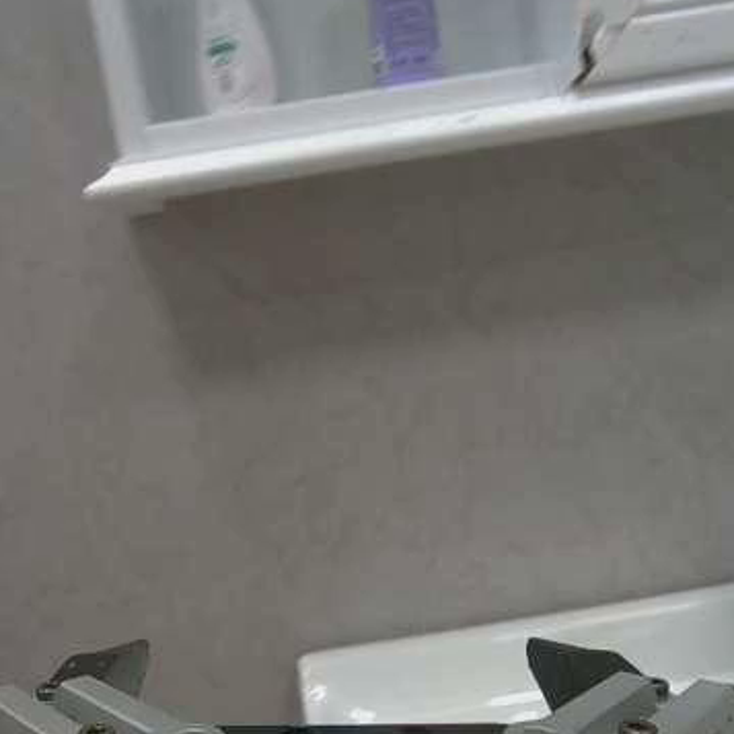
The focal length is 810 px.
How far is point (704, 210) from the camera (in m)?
0.602
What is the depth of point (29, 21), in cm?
55.1
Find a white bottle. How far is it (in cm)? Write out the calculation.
Location: (237, 72)
Edge pixels: (198, 39), (266, 35)
Apparent span = √((266 − 198)² + (39 − 35)²) = 68 px
Real span ≈ 4.1 cm
Depth = focal length × real span ÷ apparent span = 810 × 4.1 ÷ 68 = 48.8 cm
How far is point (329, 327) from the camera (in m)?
0.612
